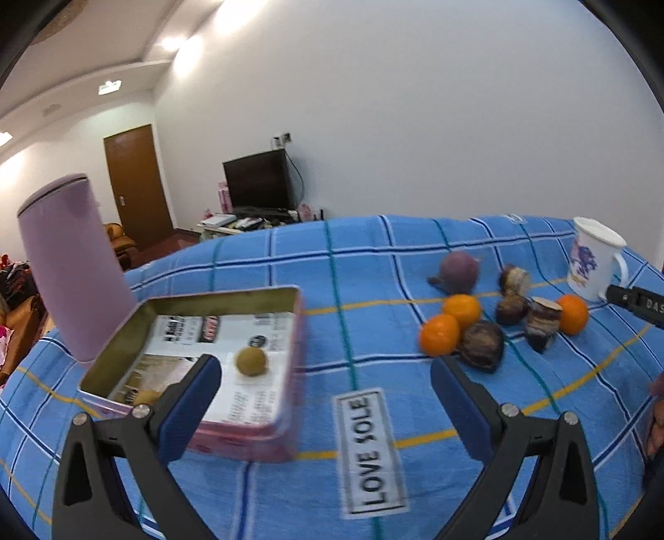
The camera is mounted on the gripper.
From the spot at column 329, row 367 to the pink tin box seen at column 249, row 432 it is 0.10 m.
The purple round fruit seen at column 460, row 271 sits 0.25 m from the camera.
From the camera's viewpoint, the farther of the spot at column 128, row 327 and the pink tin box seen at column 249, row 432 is the spot at column 128, row 327.
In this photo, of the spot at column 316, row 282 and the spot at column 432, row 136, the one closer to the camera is the spot at column 316, row 282.
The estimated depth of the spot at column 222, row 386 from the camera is 0.20 m.
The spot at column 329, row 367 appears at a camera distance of 0.21 m.
